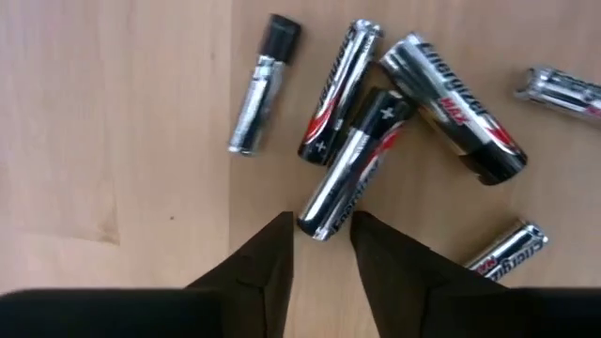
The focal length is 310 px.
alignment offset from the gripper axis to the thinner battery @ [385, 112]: Right 1.2 cm, up 4.3 cm
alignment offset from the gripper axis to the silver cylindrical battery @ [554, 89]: Right 5.2 cm, up 4.9 cm
